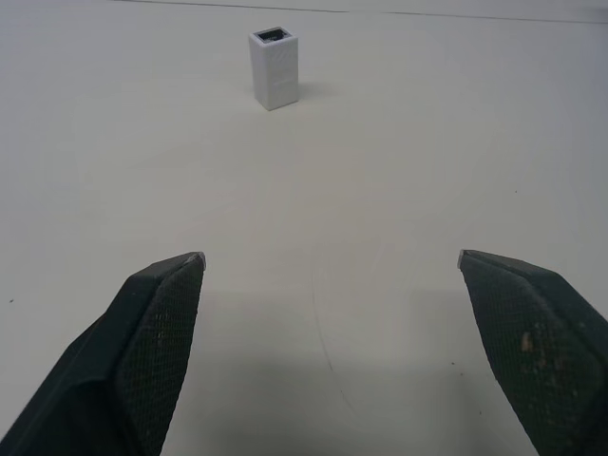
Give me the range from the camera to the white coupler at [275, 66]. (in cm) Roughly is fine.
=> That's 19 cm.
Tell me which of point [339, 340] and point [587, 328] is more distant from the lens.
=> Point [339, 340] is the farther one.
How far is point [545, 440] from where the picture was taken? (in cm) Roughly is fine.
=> Close to 7 cm.
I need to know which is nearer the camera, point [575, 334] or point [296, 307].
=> Point [575, 334] is the nearer one.
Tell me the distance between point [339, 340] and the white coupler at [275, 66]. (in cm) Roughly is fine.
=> They're about 14 cm apart.
